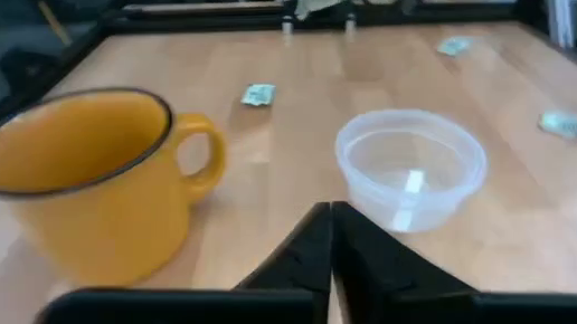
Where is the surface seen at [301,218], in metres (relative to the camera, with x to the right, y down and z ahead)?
(0.010, 0.045, 0.288)

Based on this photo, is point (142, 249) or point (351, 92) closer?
point (142, 249)

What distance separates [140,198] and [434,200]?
18.1cm

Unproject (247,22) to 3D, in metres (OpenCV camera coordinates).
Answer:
(-0.072, -0.246, 0.637)

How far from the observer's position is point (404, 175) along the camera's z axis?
314 millimetres

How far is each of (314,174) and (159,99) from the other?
0.147 m

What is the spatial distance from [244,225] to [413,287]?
0.234 meters

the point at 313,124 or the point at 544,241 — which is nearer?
the point at 544,241

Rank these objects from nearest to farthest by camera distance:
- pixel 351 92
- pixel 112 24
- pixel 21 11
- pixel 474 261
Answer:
pixel 474 261
pixel 351 92
pixel 112 24
pixel 21 11

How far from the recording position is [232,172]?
0.335 m

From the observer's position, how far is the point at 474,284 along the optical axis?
23.5 centimetres

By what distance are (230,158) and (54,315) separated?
31.7 cm

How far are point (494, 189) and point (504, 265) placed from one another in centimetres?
8.0

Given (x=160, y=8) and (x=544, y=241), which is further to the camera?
(x=160, y=8)

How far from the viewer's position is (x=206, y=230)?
0.281 metres

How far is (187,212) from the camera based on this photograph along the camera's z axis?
273mm

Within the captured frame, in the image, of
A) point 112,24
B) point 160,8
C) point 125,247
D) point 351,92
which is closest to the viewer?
point 125,247

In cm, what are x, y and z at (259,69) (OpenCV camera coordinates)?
(-4.0, -13.0, 50.7)

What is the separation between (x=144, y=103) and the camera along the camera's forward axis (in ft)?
0.836

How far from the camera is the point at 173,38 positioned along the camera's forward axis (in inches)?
24.43

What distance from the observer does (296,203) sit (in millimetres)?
300

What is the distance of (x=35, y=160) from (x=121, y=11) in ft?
1.830

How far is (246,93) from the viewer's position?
0.447 metres
